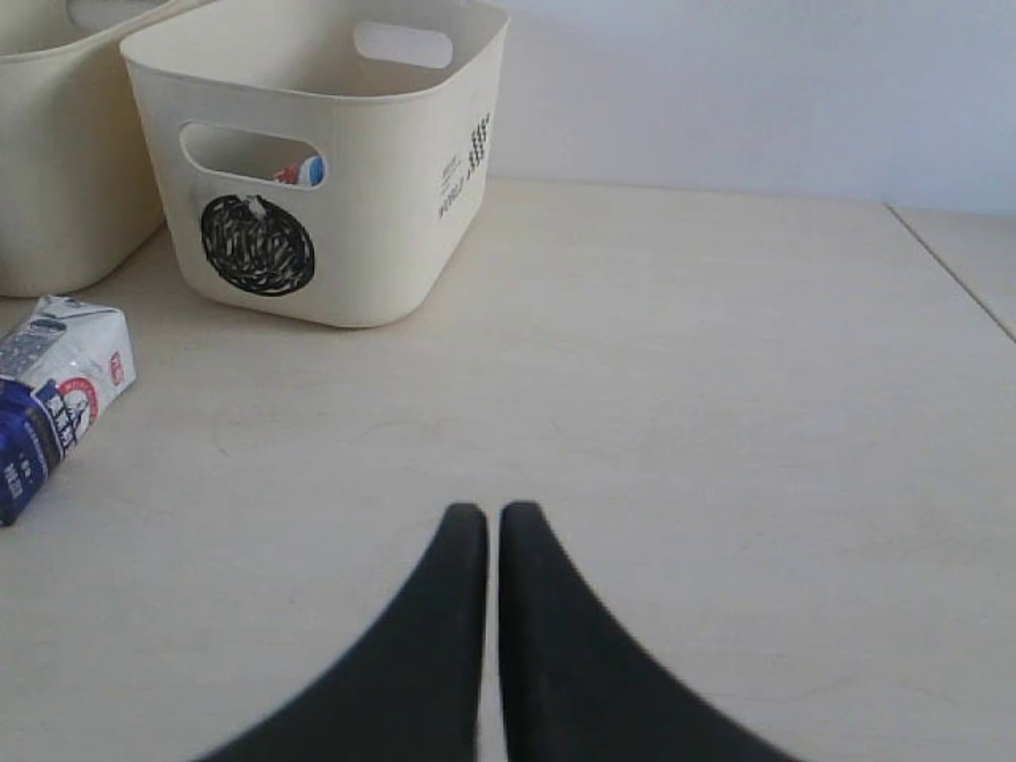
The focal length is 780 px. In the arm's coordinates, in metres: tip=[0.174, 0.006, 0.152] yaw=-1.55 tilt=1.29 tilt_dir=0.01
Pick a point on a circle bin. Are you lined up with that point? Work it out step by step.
Circle bin: at (400, 178)
Spot straight below the gripper: below the picture
Offset right in the picture ≈ -0.047 m
Offset up in the picture ≈ 0.303 m
Picture right, in the arm's axes = (cos(yaw), sin(yaw)) = (cos(-1.55), sin(-1.55)) = (0.021, -1.000)
Picture up, in the arm's axes = (-sin(yaw), cos(yaw)) = (1.000, 0.021)
Move = offset right · picture right + offset up · picture up = -0.047 · (0.021, -1.000) + 0.303 · (1.000, 0.021) = (0.302, 0.053) m
Goal = tip + move = (0.174, 0.006) + (0.302, 0.053) = (0.476, 0.059) m
Distance to move = √(0.302² + 0.053²) = 0.307 m
Lined up (within 0.02 m)? 0.307 ≥ 0.02, so no
